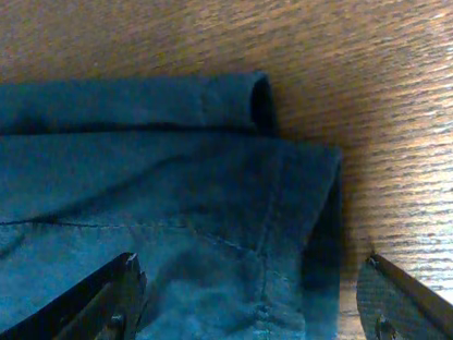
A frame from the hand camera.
How far apart are the fingertips and the navy fabric near (70, 172)?
About 3 inches straight-line.

